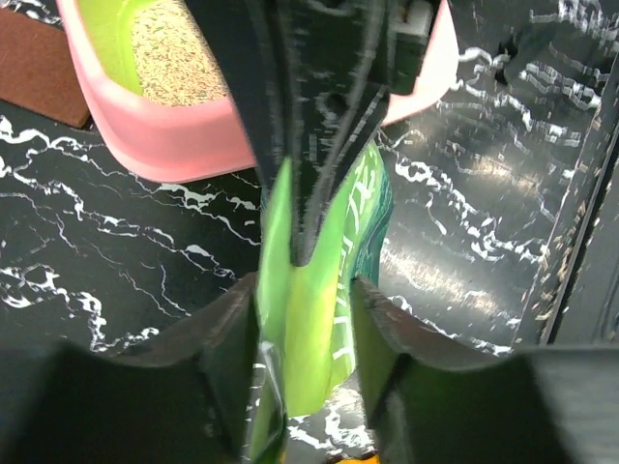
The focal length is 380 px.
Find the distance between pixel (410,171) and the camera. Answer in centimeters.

44.2 centimeters

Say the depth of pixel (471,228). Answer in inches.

17.2 inches

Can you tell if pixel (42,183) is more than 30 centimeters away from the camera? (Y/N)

Y

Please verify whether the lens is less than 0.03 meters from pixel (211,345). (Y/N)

N

